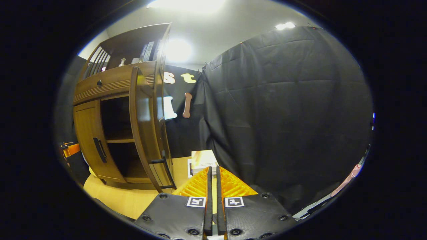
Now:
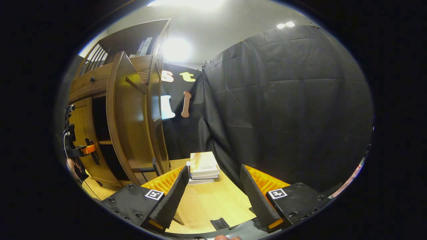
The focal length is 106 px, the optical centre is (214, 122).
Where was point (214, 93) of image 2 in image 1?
[214, 94]
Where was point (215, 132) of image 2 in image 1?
[215, 131]
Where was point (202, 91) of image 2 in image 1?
[202, 92]
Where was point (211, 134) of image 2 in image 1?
[212, 133]
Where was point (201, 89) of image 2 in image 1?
[201, 90]
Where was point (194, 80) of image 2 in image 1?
[194, 81]
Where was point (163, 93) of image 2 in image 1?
[166, 94]
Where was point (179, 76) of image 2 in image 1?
[181, 77]
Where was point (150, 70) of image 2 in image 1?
[155, 75]
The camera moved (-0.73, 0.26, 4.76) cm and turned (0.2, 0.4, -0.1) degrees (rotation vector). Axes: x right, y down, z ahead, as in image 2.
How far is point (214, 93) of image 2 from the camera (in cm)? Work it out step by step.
Match in image 1: (214, 94)
Lens distortion: too large to triangulate
Depth ≈ 122.9 cm
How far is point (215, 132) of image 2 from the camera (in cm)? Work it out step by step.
Match in image 1: (215, 131)
Lens distortion: small
Corrected for the turn = (215, 131) rotated by (-0.2, -0.4, 0.1) degrees = (214, 131)
Shift in x = 214 − 215 = -1 px, too small to triangulate
Depth ≈ 125.4 cm
